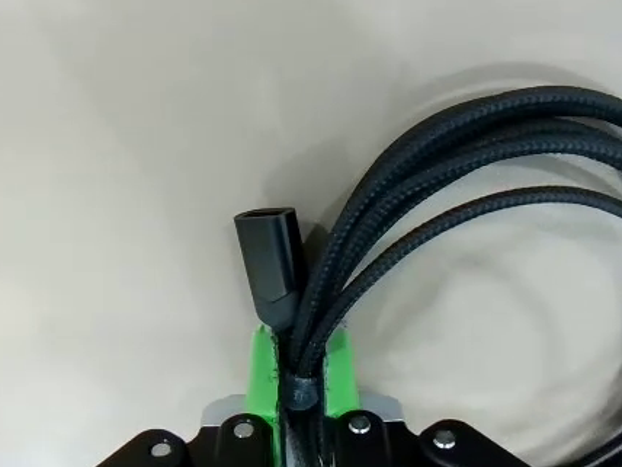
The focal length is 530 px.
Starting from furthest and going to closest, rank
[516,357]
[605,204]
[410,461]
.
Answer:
[516,357] > [605,204] > [410,461]

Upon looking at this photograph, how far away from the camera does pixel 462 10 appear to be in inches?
4.86

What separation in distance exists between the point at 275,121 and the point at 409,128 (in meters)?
0.04

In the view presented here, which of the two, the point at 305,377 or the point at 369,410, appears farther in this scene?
the point at 305,377

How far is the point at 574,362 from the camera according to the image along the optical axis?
155mm

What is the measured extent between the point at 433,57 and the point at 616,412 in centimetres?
13.8

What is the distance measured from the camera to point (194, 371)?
17.6 cm

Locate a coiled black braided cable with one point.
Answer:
[523, 277]

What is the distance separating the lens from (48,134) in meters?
0.15

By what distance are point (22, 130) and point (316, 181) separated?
0.319 ft

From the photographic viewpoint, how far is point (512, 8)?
12.1 centimetres

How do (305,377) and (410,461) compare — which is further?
(305,377)

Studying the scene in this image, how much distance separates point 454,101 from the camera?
132mm

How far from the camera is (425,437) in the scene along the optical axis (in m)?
0.10

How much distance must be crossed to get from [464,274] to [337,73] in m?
0.07

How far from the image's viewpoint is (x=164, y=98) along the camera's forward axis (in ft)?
0.47

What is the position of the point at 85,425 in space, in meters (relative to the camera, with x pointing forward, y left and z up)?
(0.196, 0.094, -0.080)

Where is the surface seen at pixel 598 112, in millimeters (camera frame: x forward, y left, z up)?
(121, -74, 31)
